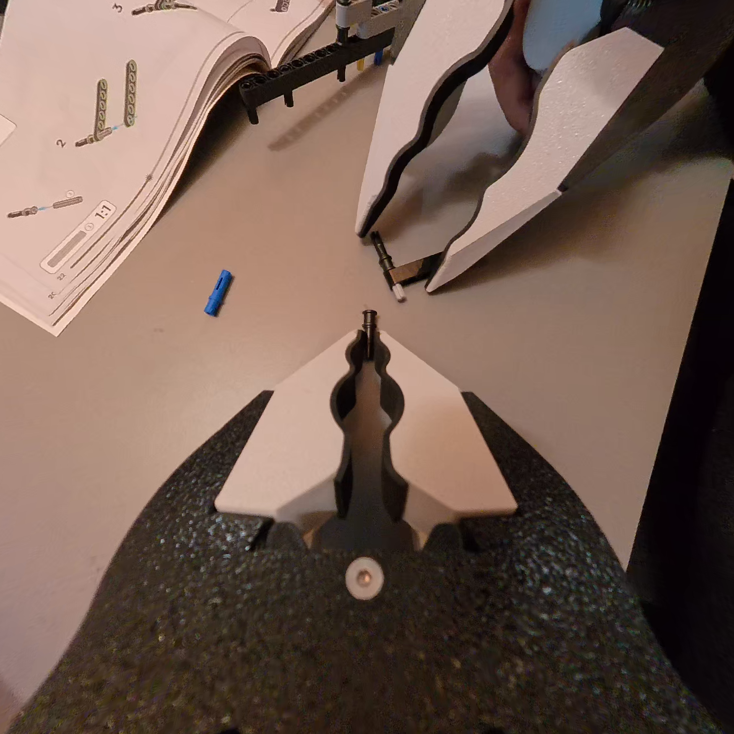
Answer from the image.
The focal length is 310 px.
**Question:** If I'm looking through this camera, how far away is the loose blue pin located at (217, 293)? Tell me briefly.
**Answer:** Maybe 15.2 cm.

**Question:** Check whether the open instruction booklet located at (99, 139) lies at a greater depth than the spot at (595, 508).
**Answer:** yes

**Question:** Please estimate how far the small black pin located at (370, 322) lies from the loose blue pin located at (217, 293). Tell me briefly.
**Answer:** About 7.7 cm.

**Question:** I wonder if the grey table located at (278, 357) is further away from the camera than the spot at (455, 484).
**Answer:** yes

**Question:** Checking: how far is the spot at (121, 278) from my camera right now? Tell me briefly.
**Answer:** 15.7 cm or so.

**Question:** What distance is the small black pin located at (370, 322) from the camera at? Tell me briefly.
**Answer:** Roughly 14.9 cm from the viewpoint.

